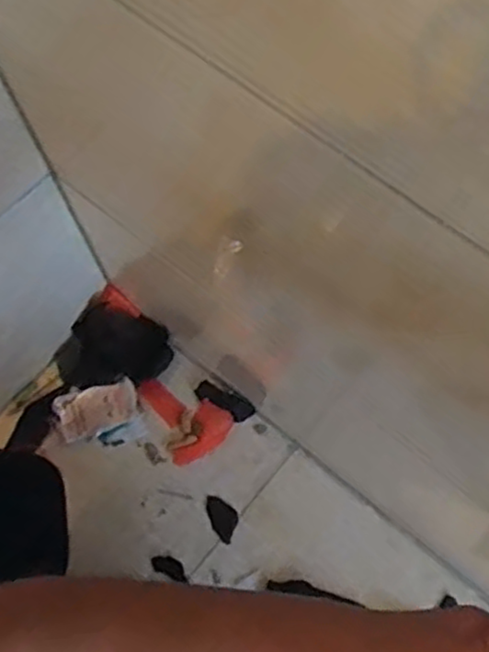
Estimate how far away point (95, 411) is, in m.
0.80
